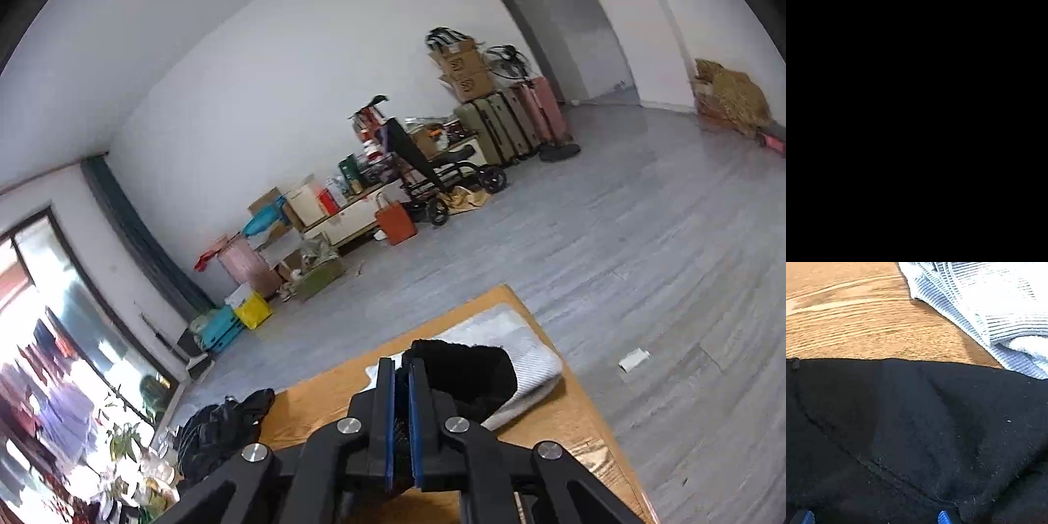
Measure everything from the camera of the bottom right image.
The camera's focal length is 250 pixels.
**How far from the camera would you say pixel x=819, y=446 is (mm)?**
The camera is 133 millimeters from pixel x=819, y=446.

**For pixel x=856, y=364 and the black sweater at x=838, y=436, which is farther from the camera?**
Farther: pixel x=856, y=364

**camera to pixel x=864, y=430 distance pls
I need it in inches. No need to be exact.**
About 6 inches.

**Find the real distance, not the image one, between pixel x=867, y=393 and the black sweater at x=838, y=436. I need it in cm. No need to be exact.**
Close to 3 centimeters.

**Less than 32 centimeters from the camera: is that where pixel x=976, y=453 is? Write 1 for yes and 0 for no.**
1

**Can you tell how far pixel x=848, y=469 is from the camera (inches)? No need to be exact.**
5 inches, roughly.

